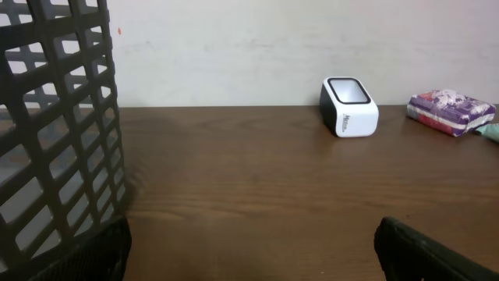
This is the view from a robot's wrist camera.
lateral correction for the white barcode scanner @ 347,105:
Right: 183 millimetres.
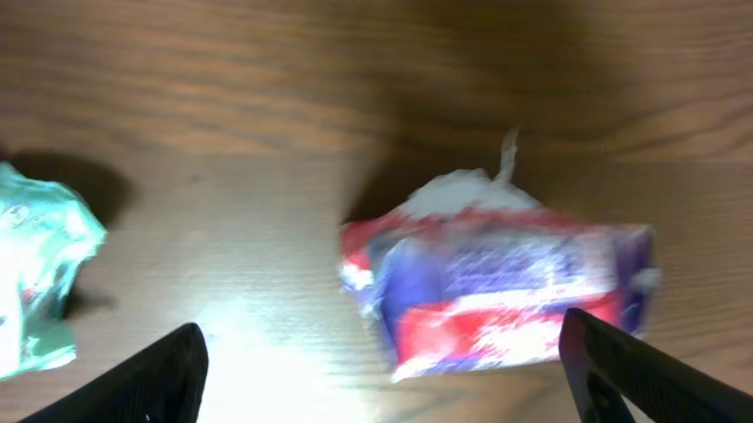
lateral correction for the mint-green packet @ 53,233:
Left: 172 millimetres.
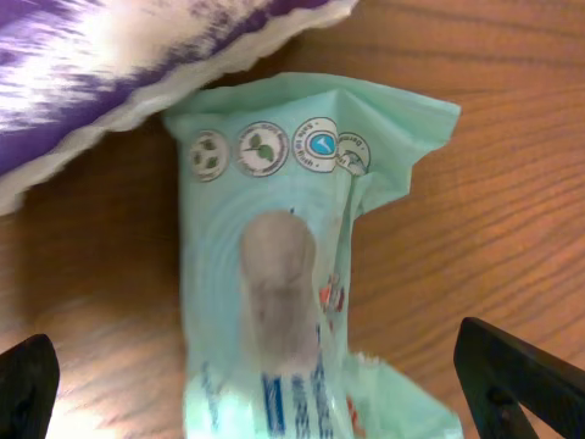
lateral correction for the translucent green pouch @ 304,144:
Right: 17 millimetres.
